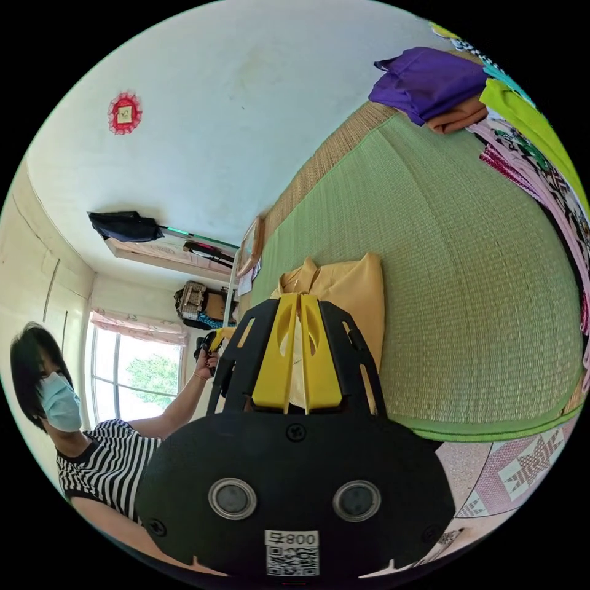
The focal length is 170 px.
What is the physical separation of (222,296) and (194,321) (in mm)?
700

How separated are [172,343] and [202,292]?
125.9 centimetres

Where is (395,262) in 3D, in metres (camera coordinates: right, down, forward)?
(0.182, -0.068, 0.288)

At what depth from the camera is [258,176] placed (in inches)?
32.58

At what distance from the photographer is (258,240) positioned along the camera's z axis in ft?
3.469

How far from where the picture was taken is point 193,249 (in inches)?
55.27

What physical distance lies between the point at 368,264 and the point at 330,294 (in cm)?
13.6

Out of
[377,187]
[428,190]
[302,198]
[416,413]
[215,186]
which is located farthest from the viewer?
[215,186]

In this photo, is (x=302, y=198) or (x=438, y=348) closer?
(x=438, y=348)

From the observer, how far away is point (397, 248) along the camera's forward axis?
28.7cm

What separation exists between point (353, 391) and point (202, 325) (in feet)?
10.803

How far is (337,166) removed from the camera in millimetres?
503

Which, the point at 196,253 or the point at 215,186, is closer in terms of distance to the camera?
the point at 215,186

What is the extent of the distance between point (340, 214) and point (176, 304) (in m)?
3.050

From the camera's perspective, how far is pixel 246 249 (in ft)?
4.020

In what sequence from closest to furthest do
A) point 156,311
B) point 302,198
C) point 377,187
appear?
point 377,187, point 302,198, point 156,311

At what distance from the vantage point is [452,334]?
18.1 cm

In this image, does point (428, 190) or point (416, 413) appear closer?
point (416, 413)

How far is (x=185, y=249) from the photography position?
1397mm

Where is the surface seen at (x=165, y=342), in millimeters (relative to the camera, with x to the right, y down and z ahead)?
(-2414, 778, 2560)

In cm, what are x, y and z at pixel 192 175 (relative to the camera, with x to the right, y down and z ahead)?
(-63.7, -74.5, 76.6)

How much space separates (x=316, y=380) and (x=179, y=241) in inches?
73.30

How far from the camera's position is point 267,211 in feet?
3.626
